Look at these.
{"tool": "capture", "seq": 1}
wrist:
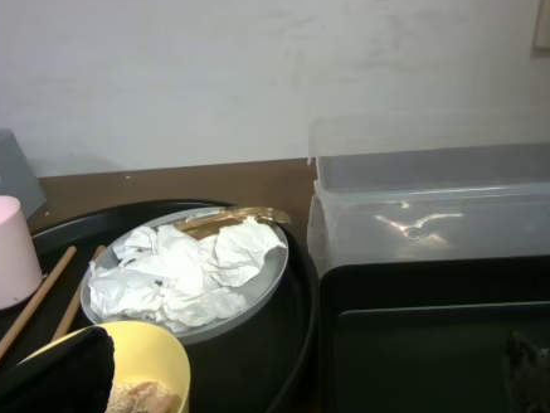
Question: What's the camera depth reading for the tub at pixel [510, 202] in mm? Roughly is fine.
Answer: 284

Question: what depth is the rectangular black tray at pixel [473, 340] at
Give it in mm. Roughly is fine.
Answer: 292

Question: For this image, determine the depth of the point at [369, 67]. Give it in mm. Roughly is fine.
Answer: 555

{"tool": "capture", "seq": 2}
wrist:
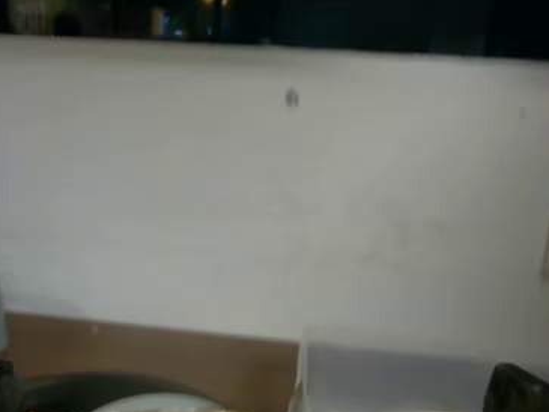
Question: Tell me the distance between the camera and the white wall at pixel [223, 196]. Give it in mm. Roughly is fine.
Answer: 644

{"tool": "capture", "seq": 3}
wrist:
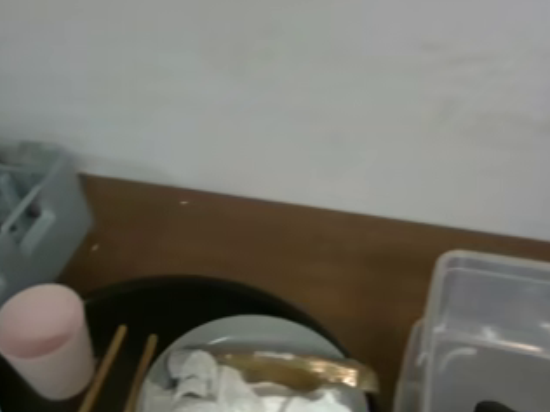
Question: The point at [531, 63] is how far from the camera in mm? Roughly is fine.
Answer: 508

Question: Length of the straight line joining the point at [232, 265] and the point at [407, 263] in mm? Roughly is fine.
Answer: 181

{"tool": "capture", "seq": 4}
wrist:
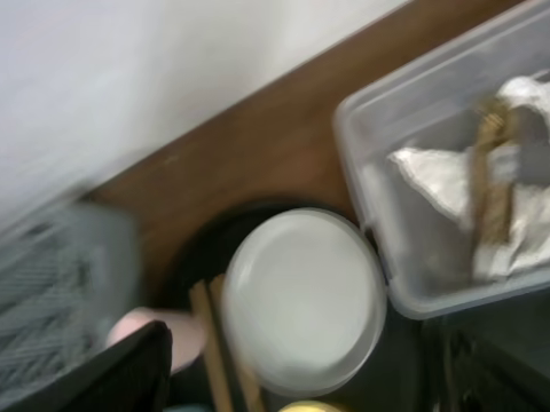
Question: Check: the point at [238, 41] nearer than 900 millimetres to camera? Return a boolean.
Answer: true

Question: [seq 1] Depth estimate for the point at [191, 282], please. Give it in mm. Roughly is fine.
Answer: 343

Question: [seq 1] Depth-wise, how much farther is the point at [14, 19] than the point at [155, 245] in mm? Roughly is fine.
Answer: 178

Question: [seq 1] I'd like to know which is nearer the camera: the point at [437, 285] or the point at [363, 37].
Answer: point at [437, 285]

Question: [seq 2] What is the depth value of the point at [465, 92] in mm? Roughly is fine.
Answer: 595

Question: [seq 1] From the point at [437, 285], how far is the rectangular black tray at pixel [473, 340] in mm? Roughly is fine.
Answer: 48

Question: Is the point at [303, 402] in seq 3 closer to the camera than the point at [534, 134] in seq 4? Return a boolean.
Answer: false

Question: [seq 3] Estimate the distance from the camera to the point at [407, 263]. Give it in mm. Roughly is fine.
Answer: 604

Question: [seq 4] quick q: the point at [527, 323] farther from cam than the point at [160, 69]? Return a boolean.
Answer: false

